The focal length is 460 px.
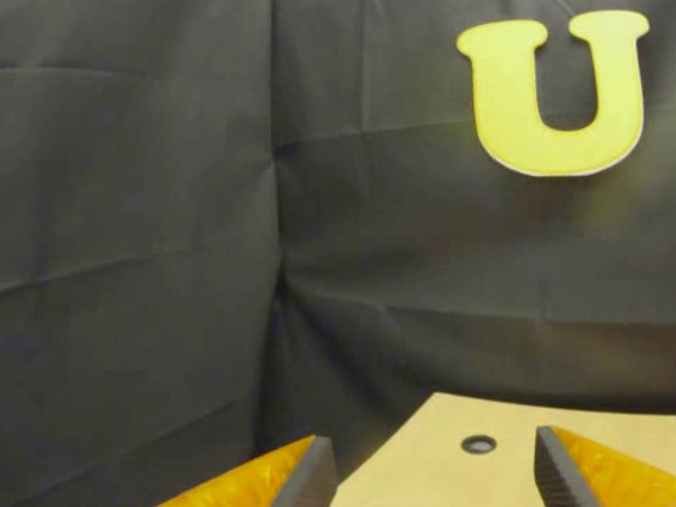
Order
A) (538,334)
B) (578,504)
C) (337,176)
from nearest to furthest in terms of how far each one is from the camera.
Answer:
1. (578,504)
2. (538,334)
3. (337,176)

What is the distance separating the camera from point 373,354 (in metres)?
1.015

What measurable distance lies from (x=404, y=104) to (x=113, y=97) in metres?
0.659

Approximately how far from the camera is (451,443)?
2.286 ft

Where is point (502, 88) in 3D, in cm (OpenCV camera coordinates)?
(31.8, -37.8, 79.5)

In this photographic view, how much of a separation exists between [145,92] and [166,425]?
84.6 centimetres

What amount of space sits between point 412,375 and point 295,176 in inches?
24.98

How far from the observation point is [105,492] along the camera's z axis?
0.748m

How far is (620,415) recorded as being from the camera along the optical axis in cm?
65.3

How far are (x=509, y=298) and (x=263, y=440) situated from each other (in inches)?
30.88

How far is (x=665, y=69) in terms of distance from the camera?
1.889 feet

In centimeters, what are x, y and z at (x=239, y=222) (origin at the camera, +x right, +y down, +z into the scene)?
(-25.2, -8.5, 111.4)

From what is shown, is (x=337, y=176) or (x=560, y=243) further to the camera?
(x=337, y=176)

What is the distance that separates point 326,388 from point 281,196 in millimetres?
587

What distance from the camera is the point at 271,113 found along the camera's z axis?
1210 mm

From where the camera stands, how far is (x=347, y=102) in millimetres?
1038

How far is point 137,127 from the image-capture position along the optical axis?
899mm

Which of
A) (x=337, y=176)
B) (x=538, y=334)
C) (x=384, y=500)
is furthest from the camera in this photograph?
(x=337, y=176)

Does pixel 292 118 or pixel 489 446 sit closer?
pixel 489 446

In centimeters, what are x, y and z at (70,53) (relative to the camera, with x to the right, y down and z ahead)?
(-60.3, -45.9, 74.3)

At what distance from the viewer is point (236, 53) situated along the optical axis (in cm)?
110.8

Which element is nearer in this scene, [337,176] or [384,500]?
[384,500]

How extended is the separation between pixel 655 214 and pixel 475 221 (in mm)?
346
